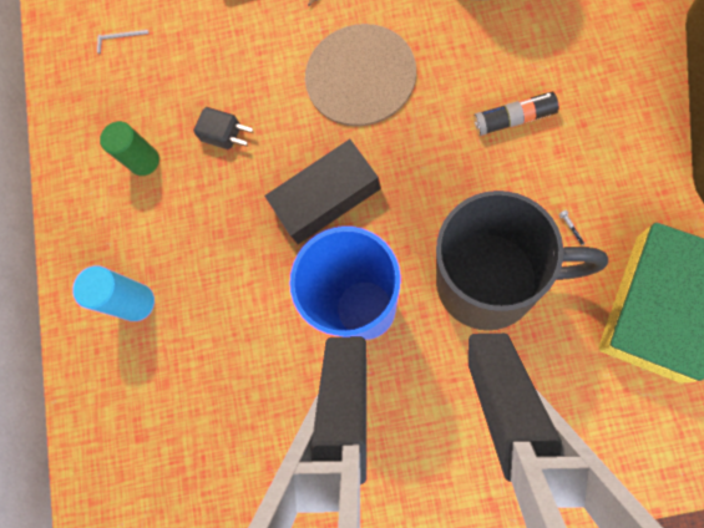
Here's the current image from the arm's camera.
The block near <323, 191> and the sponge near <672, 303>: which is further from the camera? the block
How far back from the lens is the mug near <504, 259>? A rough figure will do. ~448 mm
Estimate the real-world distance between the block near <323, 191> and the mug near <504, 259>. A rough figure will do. ~150 mm
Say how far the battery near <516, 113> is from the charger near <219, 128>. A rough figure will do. ~243 mm
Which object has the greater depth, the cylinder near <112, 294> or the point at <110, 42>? the point at <110, 42>
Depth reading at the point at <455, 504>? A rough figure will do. ~415 mm
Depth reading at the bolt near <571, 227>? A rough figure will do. ~446 mm
